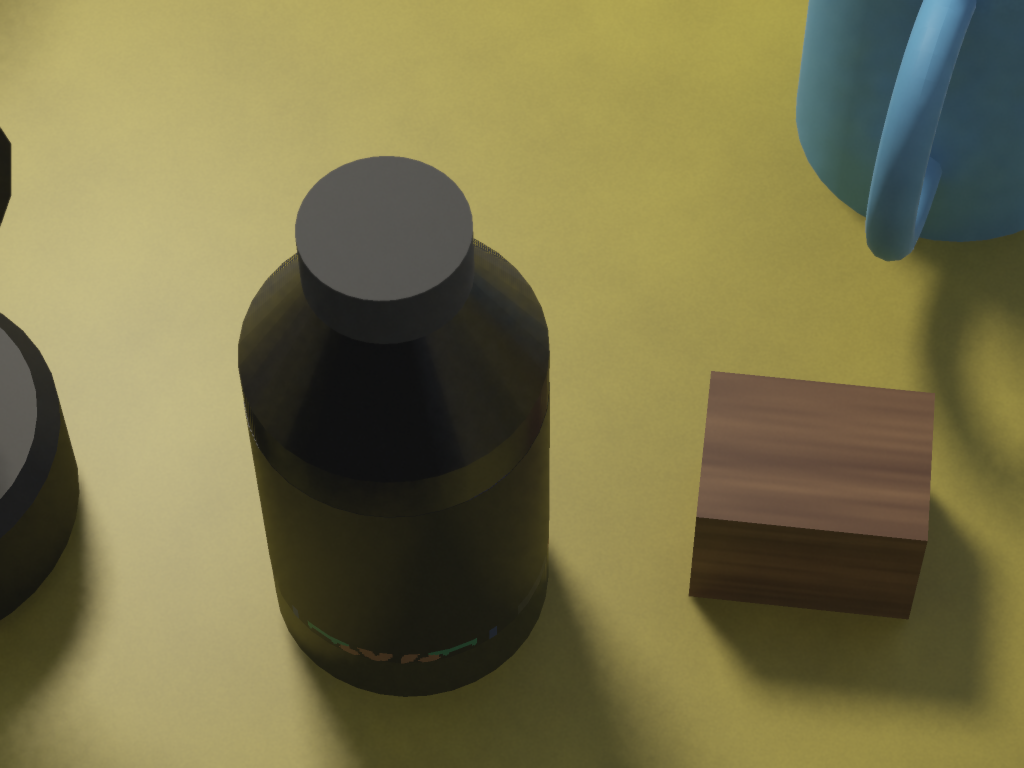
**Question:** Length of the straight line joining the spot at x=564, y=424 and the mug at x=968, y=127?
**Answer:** 10.5 cm

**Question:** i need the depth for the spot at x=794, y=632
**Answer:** 55.9 cm

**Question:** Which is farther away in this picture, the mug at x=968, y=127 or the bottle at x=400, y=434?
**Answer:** the mug

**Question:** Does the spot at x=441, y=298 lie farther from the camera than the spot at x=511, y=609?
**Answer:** nope

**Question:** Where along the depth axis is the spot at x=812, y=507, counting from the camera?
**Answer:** 53.7 cm

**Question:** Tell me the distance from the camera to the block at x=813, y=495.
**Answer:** 53.8 cm

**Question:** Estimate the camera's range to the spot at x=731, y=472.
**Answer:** 54.1 cm

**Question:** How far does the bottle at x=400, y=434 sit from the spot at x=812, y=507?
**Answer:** 9.9 cm

